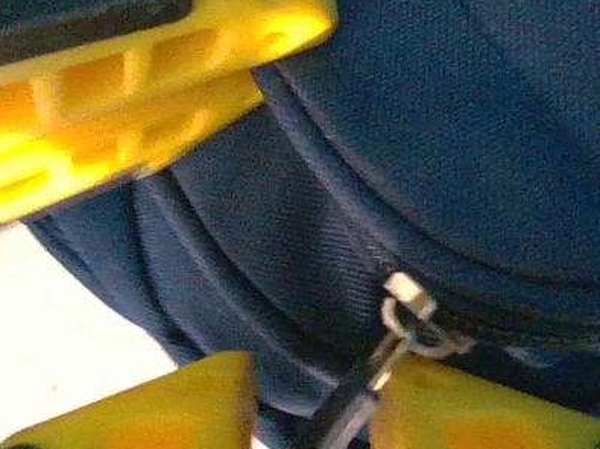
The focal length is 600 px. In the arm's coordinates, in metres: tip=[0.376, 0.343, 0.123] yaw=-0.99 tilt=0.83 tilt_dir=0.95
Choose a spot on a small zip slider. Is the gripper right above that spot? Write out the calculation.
Small zip slider: at (347, 410)
Where the gripper would land: (311, 382)
Gap right in the image ≈ 0.009 m
Gap up in the image ≈ -0.002 m
Image right, in the arm's axes = (cos(yaw), sin(yaw)) = (cos(-0.99), sin(-0.99)) = (0.549, -0.836)
Image up, in the arm's axes = (-sin(yaw), cos(yaw)) = (0.836, 0.549)
Move = gap right × image right + gap up × image up = 0.009 × (0.549, -0.836) + (-0.002) × (0.836, 0.549) = (0.003, -0.009) m
Target = tip + move = (0.376, 0.343) + (0.003, -0.009) = (0.379, 0.334) m
Distance to move = √(0.003² + (-0.009)²) = 0.009 m
Lined up (within 0.02 m)? 0.009 < 0.02, so yes
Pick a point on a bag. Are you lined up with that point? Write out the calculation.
Bag: at (535, 125)
Where the gripper would land: (311, 382)
Gap right in the image ≈ 0.037 m
Gap up in the image ≈ 0.032 m
Image right, in the arm's axes = (cos(yaw), sin(yaw)) = (cos(-0.99), sin(-0.99)) = (0.549, -0.836)
Image up, in the arm's axes = (-sin(yaw), cos(yaw)) = (0.836, 0.549)
Move = gap right × image right + gap up × image up = 0.037 × (0.549, -0.836) + 0.032 × (0.836, 0.549) = (0.047, -0.013) m
Target = tip + move = (0.376, 0.343) + (0.047, -0.013) = (0.423, 0.330) m
Distance to move = √(0.047² + (-0.013)²) = 0.049 m
Lined up (within 0.02 m)? 0.049 ≥ 0.02, so no
